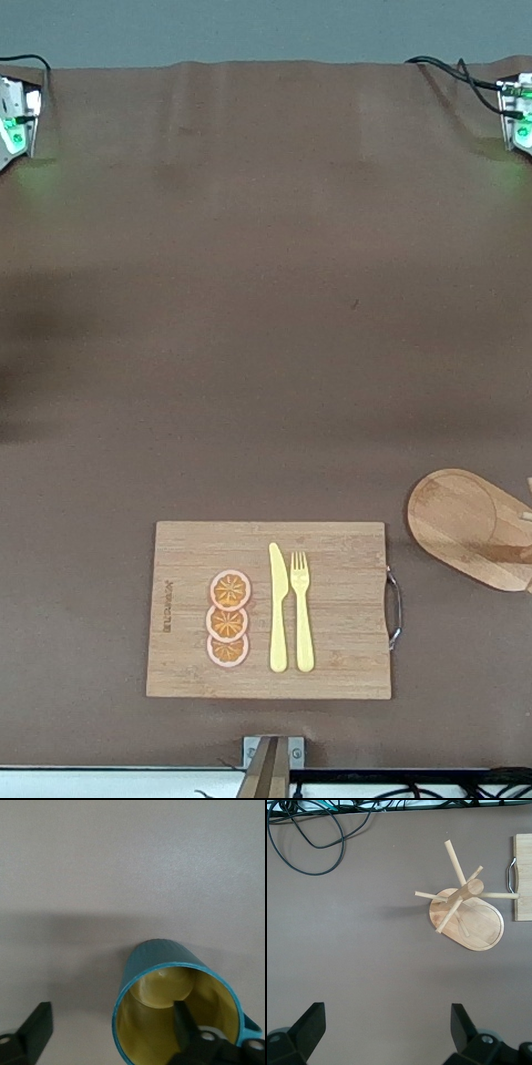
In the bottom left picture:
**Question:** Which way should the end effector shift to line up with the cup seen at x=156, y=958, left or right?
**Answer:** right

